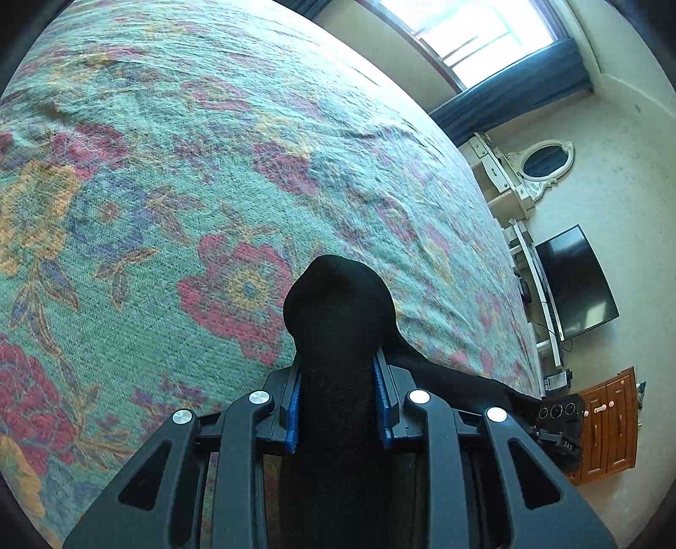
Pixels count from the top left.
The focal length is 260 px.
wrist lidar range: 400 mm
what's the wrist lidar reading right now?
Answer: The wrist lidar reads 400 mm.
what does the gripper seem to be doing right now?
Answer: handling a piece of black fabric
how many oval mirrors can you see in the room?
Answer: just one
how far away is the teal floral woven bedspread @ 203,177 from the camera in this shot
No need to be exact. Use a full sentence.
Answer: The distance between the lens and the teal floral woven bedspread @ 203,177 is 15 centimeters.
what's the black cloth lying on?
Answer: The black cloth is lying on a bed cover with a flower pattern.
